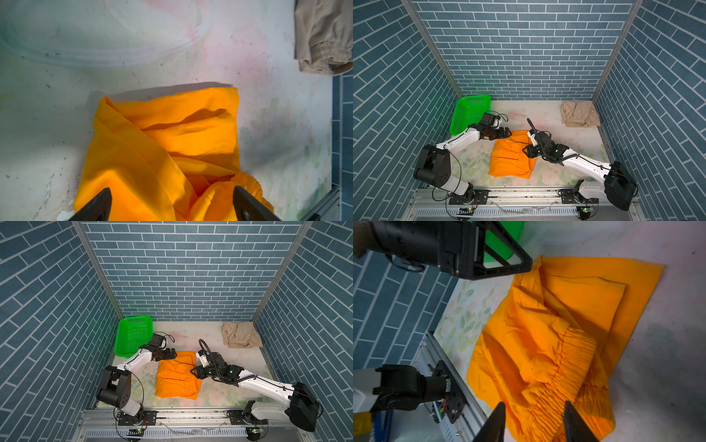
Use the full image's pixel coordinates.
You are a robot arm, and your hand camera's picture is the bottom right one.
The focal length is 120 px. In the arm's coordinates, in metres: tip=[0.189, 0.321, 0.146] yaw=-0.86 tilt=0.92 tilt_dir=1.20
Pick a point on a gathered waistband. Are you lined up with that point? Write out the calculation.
Gathered waistband: pixel (569, 366)
Spot straight below the gripper: (530, 406)
Offset right in the picture ≈ 0.014 m
Offset up in the picture ≈ 0.032 m
Picture right, in the arm's axes = (cos(yaw), sin(yaw)) = (cos(-0.86), sin(-0.86)) = (0.652, -0.758)
Picture up, in the arm's axes = (-sin(yaw), cos(yaw)) = (0.758, 0.652)
Move = offset right * picture right + offset up * picture up = 0.014 * (0.652, -0.758) + 0.032 * (0.758, 0.652) = (0.033, 0.010) m
Target = tip + move = (0.189, 0.321) + (0.033, 0.010) = (0.222, 0.331) m
Distance to move = sqrt(0.033^2 + 0.010^2) = 0.034 m
Lined up (within 0.02 m)? 0.034 >= 0.02, so no
